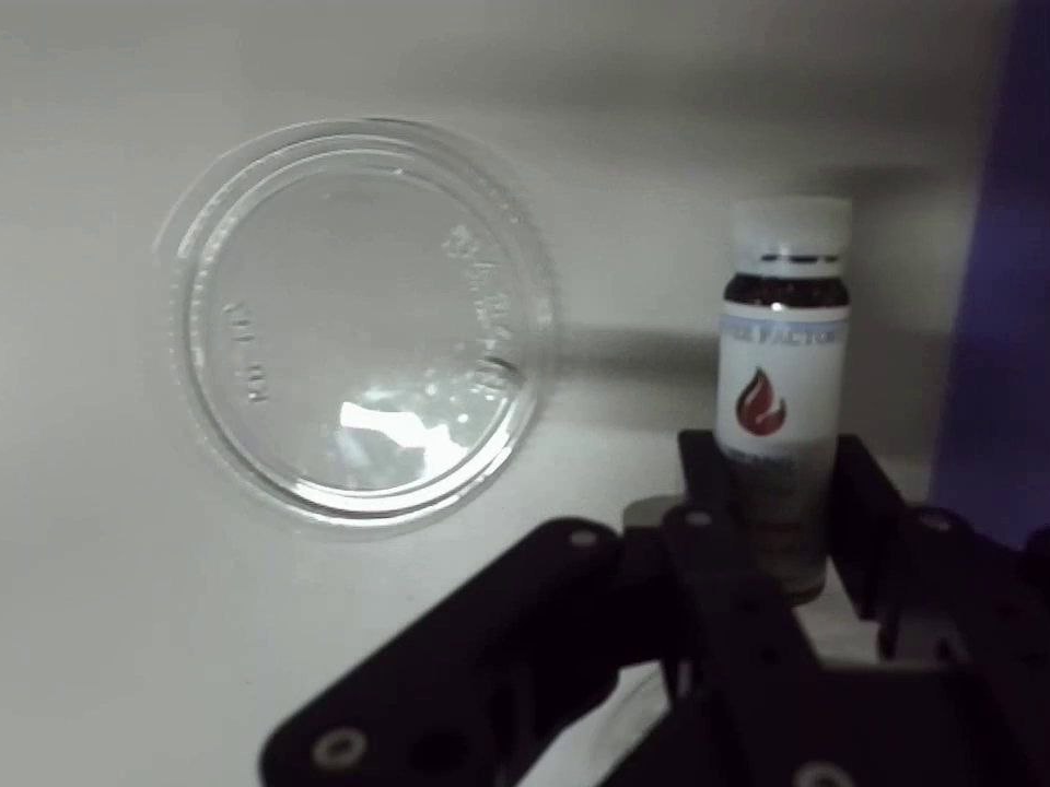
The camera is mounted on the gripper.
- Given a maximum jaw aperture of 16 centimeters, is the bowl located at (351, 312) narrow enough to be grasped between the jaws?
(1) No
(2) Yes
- 2
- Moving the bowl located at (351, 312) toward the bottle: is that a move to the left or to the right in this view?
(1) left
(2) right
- 2
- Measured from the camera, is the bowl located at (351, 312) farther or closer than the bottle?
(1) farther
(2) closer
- 1
